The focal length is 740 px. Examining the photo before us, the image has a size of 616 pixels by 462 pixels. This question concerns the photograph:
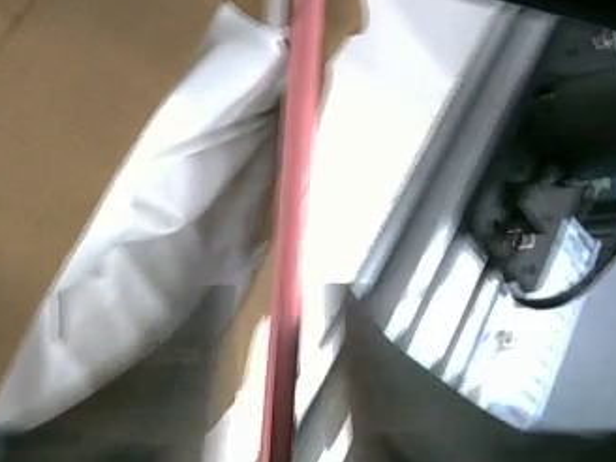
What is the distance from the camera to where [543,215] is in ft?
1.412

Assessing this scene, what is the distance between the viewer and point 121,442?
74mm

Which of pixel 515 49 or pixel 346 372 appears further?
pixel 515 49

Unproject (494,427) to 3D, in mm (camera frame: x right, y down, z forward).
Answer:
(21, 22, 84)

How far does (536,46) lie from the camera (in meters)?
0.461

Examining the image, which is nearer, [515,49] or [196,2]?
[196,2]

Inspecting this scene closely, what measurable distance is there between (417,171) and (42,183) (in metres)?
0.238

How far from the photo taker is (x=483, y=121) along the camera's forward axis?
42.5cm

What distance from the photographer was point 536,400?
43.4 cm

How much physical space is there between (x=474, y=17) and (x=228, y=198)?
9.09 inches

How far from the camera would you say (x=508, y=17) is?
17.73 inches

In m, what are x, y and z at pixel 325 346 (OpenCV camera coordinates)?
(0.008, 0.053, 0.343)

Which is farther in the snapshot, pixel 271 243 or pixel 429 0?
pixel 429 0

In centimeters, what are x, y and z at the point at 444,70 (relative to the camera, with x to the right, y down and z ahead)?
(7.5, -8.9, 40.7)

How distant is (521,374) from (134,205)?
0.280 meters

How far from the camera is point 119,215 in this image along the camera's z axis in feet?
0.729

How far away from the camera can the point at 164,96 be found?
0.211 m

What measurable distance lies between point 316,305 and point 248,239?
0.236ft

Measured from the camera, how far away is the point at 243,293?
0.282m

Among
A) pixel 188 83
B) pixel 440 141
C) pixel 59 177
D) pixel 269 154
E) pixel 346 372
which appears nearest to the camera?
pixel 346 372

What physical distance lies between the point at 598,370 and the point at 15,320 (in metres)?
0.400

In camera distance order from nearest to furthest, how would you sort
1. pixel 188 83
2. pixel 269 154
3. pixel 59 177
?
pixel 59 177
pixel 188 83
pixel 269 154

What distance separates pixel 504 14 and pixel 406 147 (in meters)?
0.129
